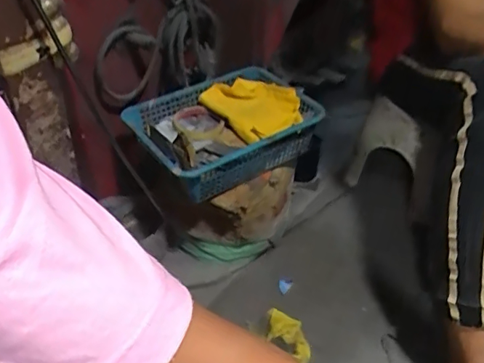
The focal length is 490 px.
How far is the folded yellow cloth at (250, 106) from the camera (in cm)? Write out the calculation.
Edge pixels: (198, 101), (300, 101)
True span ≈ 19.4 cm
Apparent span = 300 - 198 = 102 px
Distance from the camera = focal length * true span / apparent span = 490 * 19.4 / 102 = 93.2 cm
